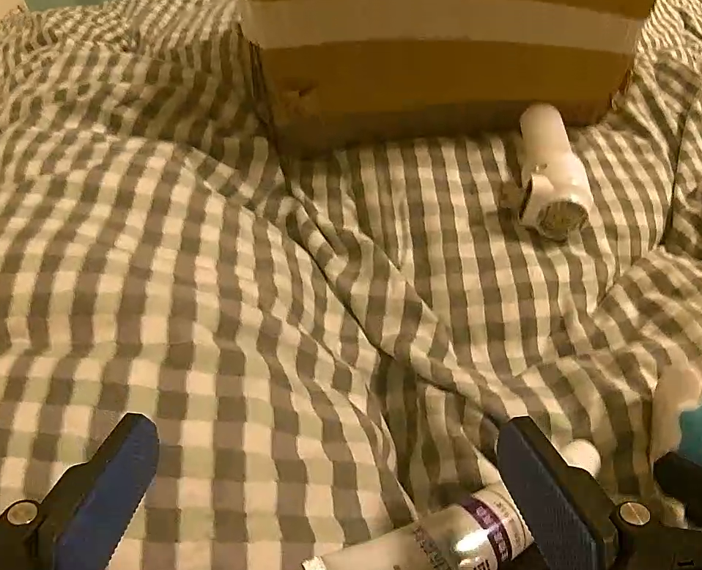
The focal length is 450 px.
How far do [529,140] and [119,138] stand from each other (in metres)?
0.26

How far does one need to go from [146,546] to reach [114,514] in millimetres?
24

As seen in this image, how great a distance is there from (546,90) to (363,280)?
0.19 metres

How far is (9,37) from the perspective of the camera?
357 millimetres

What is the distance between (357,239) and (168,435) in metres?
0.17

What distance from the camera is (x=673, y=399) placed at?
13.2cm

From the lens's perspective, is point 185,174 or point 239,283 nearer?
point 239,283

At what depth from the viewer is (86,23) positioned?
0.41 metres

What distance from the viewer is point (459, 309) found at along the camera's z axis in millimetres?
234

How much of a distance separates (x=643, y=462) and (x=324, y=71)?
25.0 cm

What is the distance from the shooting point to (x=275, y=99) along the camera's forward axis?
246 mm

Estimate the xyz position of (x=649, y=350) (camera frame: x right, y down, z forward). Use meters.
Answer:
(0.141, 0.029, 0.177)

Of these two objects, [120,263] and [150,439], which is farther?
[120,263]

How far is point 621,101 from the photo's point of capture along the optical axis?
1.038 ft

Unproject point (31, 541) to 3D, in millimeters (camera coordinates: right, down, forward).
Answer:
(-57, 46, 56)

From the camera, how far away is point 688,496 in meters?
0.11

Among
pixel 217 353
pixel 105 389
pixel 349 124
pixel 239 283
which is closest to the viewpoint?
pixel 105 389

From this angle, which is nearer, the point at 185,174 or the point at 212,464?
the point at 212,464

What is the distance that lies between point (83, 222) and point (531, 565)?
230 mm

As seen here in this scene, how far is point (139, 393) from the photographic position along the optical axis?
125mm

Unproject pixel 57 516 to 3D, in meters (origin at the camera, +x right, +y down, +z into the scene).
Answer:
(-0.054, 0.043, 0.062)

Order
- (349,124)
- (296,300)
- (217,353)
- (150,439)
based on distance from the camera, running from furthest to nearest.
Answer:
1. (349,124)
2. (296,300)
3. (217,353)
4. (150,439)

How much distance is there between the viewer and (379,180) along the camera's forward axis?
28.2 centimetres
